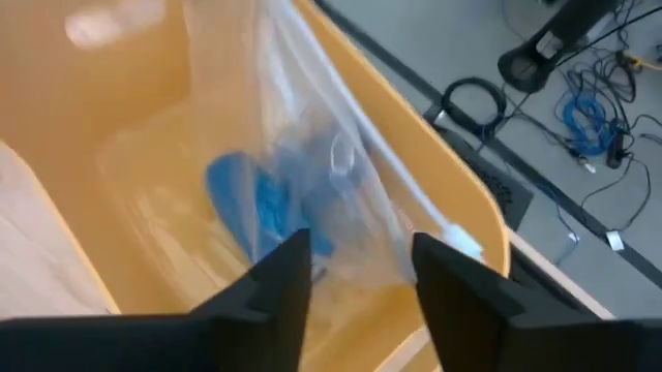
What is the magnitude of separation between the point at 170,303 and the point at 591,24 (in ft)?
5.932

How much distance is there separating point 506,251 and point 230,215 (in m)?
0.183

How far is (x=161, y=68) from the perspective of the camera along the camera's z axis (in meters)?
0.254

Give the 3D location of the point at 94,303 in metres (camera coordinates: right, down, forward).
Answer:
(-0.167, 0.081, 0.232)

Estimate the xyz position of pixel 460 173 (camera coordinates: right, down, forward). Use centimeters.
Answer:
(7.2, -0.8, 18.9)

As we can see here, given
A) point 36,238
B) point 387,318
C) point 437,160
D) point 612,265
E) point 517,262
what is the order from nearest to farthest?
point 437,160 → point 387,318 → point 36,238 → point 517,262 → point 612,265

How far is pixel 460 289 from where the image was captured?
7.4 centimetres

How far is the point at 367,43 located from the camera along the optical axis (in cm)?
160.6

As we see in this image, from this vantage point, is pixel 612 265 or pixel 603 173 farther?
pixel 603 173

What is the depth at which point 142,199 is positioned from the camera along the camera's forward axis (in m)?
0.260

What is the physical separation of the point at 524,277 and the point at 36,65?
39.6 cm

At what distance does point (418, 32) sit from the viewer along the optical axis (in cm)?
168.9

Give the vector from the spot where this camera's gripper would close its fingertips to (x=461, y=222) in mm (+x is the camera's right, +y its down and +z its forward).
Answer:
(65, 2, 87)

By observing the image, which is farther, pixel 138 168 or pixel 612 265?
pixel 612 265

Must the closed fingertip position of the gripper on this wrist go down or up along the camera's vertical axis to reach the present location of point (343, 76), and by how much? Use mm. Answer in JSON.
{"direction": "up", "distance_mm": 88}

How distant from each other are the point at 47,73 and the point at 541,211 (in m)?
1.710

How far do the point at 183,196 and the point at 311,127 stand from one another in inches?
5.57

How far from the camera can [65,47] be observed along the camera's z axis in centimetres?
19.9

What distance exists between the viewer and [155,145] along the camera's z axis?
0.913 ft

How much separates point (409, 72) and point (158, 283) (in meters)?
1.561

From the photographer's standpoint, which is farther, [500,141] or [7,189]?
[500,141]

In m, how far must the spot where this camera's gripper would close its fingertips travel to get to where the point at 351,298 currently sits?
0.155

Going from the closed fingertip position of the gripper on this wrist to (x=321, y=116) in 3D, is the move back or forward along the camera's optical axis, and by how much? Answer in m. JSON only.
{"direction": "forward", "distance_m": 0.067}

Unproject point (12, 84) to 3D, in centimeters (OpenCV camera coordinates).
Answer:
(-18.0, -5.8, 18.7)

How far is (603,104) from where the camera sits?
1785mm

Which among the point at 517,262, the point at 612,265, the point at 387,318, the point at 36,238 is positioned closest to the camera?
the point at 387,318

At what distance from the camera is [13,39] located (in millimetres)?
179
